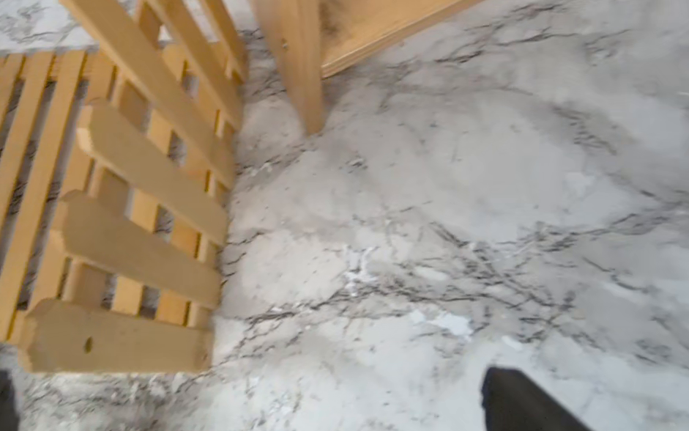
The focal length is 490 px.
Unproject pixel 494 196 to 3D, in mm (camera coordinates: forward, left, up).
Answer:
(327, -86, 14)

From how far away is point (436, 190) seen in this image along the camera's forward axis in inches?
12.99

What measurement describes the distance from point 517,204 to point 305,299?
137 millimetres

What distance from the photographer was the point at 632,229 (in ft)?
1.04

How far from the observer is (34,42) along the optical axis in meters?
0.39

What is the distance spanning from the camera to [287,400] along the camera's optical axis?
306mm

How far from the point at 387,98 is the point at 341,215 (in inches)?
3.28

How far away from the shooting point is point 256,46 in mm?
365

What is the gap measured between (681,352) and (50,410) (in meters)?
0.36

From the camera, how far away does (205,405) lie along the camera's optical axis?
1.007ft

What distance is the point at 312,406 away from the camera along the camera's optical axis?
0.30 meters

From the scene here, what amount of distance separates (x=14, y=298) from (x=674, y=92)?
43.5 cm

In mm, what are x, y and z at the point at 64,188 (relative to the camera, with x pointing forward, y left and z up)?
(327, 203, 16)

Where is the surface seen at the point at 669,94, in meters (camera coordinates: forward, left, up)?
(0.336, -0.189, 0.072)

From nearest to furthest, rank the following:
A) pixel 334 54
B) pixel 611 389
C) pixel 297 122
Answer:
pixel 334 54 < pixel 611 389 < pixel 297 122

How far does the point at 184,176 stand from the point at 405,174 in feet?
0.48

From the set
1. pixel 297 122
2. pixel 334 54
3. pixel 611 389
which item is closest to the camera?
pixel 334 54

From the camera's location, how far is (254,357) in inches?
12.29

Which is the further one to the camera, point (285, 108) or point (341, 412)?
point (285, 108)

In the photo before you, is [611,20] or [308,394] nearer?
[308,394]

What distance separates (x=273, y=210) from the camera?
33.3cm

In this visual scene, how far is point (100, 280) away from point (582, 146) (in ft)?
0.93
